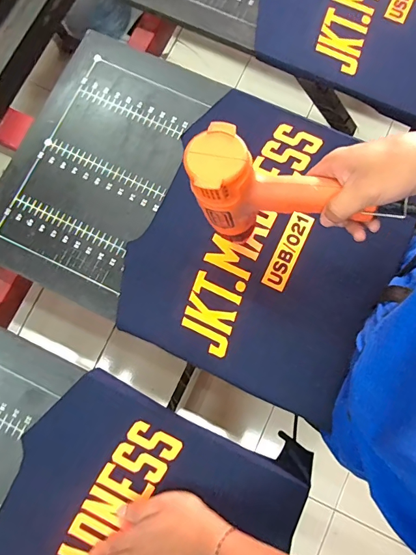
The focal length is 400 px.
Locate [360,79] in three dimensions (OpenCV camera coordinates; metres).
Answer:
(0.246, -0.321, 0.595)

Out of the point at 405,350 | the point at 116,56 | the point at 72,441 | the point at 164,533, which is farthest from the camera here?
the point at 116,56

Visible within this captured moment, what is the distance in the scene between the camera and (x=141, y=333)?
1.924 feet

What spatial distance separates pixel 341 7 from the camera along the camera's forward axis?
61.4 cm

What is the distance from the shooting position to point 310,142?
588 mm

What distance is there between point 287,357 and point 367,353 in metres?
0.154

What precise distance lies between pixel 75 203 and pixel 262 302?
318 mm

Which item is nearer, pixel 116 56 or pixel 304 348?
pixel 304 348

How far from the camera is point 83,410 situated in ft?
1.873

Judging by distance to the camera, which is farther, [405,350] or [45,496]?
[45,496]

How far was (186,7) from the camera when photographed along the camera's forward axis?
0.638 m

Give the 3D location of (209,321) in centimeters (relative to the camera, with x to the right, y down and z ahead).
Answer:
(0.6, 5.9, 57.5)

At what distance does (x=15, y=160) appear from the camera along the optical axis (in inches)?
25.09

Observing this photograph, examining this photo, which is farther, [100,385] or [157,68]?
[157,68]

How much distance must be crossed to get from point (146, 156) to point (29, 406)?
394 mm

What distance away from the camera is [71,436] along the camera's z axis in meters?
0.573

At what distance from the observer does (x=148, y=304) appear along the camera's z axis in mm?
583

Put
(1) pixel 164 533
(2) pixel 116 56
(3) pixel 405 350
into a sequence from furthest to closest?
1. (2) pixel 116 56
2. (1) pixel 164 533
3. (3) pixel 405 350

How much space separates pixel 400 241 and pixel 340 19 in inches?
15.28

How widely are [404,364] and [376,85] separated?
0.452 m

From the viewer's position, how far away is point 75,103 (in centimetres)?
62.9

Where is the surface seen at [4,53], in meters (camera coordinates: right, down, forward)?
(-0.326, -0.366, 0.638)

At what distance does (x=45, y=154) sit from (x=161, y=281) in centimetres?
27.5
